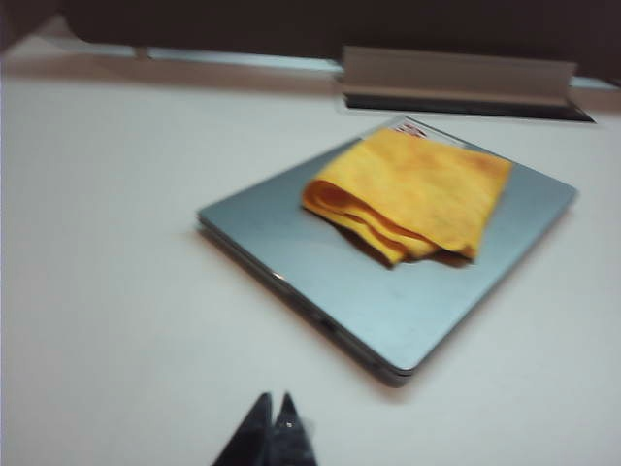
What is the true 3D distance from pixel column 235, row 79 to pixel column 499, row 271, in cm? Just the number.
50.0
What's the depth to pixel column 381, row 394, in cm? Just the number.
28.7
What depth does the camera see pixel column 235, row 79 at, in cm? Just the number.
67.8
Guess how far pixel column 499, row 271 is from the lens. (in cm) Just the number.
35.6
